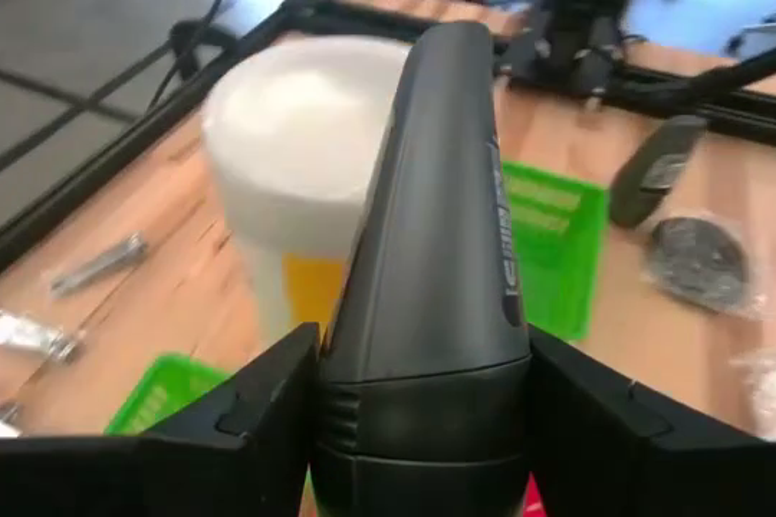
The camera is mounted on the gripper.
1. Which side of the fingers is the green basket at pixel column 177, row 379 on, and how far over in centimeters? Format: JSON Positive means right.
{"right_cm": -13.0}
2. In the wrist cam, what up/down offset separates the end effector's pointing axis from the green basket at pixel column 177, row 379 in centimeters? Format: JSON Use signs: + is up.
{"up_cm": -10.5}
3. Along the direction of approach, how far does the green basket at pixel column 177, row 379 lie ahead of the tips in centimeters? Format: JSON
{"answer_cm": 14.0}
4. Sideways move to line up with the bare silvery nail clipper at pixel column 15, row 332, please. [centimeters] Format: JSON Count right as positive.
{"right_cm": -27.8}
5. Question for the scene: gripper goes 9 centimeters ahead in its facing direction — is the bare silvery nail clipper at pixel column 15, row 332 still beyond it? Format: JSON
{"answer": true}
